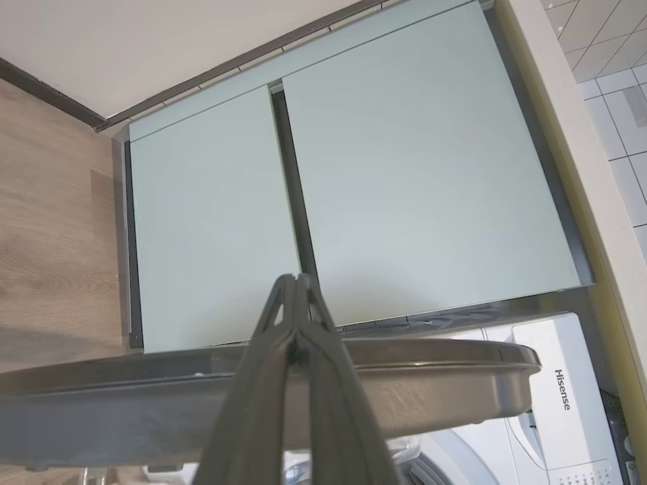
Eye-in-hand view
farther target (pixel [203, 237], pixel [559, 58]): pixel [203, 237]
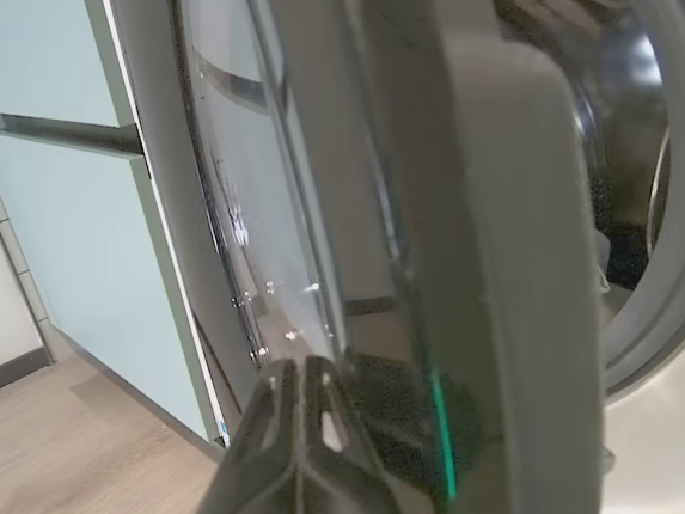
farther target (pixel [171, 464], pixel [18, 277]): pixel [18, 277]
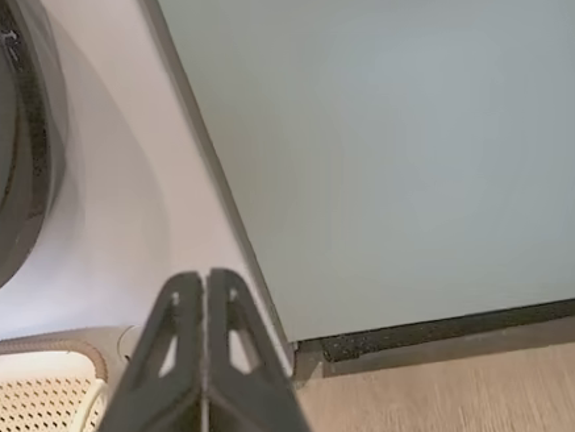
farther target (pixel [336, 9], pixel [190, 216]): pixel [190, 216]
